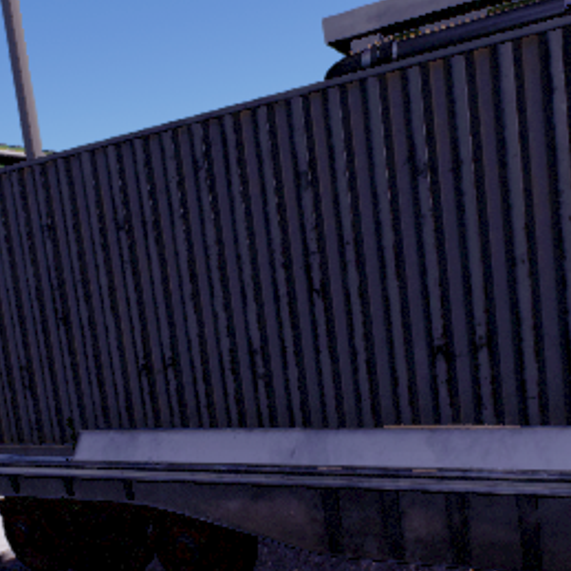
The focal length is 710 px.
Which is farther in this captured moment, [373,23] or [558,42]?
[373,23]

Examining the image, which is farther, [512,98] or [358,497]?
[358,497]

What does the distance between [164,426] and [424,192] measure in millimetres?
2857

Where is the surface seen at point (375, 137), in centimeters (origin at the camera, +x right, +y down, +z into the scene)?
(59, -94, 479)

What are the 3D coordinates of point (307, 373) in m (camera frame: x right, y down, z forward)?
(0.16, 0.67, 5.16)

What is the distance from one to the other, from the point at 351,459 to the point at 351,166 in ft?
6.59

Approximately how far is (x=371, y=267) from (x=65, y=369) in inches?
119

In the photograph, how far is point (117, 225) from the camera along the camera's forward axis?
5.86m

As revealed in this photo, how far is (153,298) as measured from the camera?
5774 millimetres

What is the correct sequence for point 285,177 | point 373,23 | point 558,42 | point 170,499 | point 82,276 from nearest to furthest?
1. point 558,42
2. point 285,177
3. point 170,499
4. point 82,276
5. point 373,23

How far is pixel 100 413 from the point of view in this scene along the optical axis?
20.0 feet

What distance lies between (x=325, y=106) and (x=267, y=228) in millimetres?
920

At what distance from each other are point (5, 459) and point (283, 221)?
3.61m

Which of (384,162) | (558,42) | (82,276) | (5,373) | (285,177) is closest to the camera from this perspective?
(558,42)

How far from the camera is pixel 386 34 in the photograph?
75.1 ft

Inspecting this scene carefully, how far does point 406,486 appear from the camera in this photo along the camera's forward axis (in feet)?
15.1

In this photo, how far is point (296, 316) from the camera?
5164 millimetres

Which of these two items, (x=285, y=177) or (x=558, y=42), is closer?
(x=558, y=42)

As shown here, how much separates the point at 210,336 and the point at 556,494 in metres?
2.77

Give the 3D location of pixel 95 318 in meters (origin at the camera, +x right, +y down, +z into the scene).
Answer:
(-1.64, 0.31, 6.08)

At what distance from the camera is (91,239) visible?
603 cm

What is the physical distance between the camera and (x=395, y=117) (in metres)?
4.75

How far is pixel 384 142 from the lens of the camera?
15.6 ft
